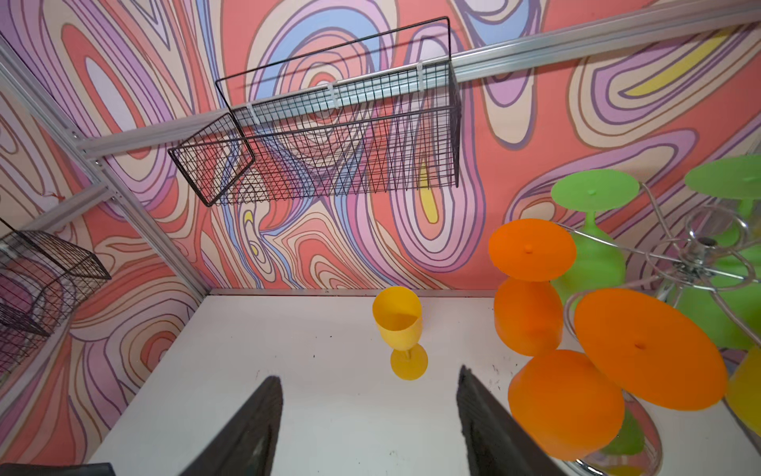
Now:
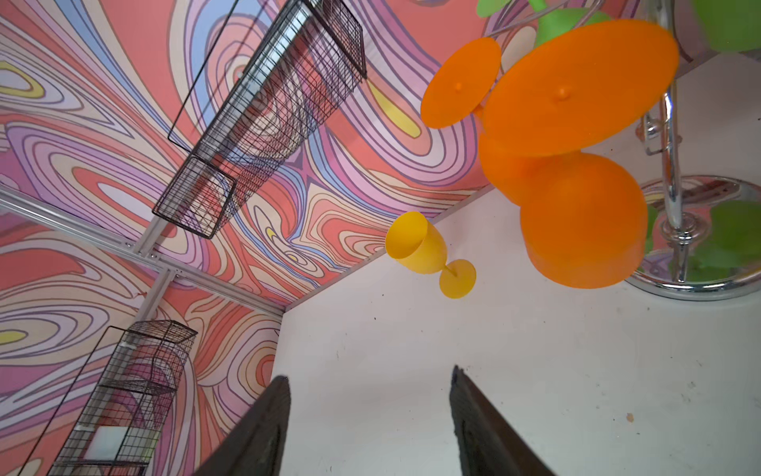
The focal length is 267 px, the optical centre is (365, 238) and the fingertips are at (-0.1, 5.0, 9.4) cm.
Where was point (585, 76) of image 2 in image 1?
[661, 342]
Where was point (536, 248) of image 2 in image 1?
[536, 410]
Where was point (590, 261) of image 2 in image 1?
[572, 445]
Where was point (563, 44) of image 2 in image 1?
[655, 307]
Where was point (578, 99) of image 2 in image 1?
[648, 356]
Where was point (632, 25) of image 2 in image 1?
[710, 347]
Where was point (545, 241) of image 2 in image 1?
[547, 412]
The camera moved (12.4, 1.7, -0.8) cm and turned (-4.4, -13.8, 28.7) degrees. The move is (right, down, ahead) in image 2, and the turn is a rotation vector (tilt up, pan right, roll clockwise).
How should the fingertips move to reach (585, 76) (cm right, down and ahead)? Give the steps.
Same point in image 1: (661, 342)
Lens distortion: small
Without the rotation = (661, 342) rotated by (4.4, 13.8, -28.7) degrees = (876, 121)
Shift in x = 876 − 585 = 291 px
Pixels from centre = 876 − 365 = 511 px
Depth = (focal length × move right − pixels from centre × move ahead) ÷ shift = (267 × 12.4 − 511 × (-0.8)) ÷ 291 = (3310.8 − (-408.8)) ÷ 291 = 3719.6 ÷ 291 = 12.8 cm
Right of the camera ≈ 10.6 cm
Down from the camera ≈ -7.3 cm
From the fingertips = (right, down, depth) − fingertips = (10.6, -7.3, 12.8) − (-0.1, 5.0, 9.4) = (10.7, -12.3, 3.4) cm
Between the fingers? no
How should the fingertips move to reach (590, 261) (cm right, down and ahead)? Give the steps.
Same point in image 1: (572, 445)
Lens distortion: small
Without the rotation = (572, 445) rotated by (4.4, 13.8, -28.7) degrees = (786, 301)
Shift in x = 786 − 590 = 196 px
Pixels from centre = 786 − 365 = 421 px
Depth = (focal length × move right − pixels from centre × move ahead) ÷ shift = (267 × 12.4 − 421 × (-0.8)) ÷ 196 = (3310.8 − (-336.8)) ÷ 196 = 3647.6 ÷ 196 = 18.6 cm
Right of the camera = (x − centre x) × depth ÷ focal length = (590 − 365) × 18.6 ÷ 267 = 15.7 cm
Down from the camera = (y − centre y) × depth ÷ focal length = (261 − 238) × 18.6 ÷ 267 = 1.6 cm
From the fingertips = (right, down, depth) − fingertips = (15.7, 1.6, 18.6) − (-0.1, 5.0, 9.4) = (15.8, -3.4, 9.2) cm
Between the fingers? no
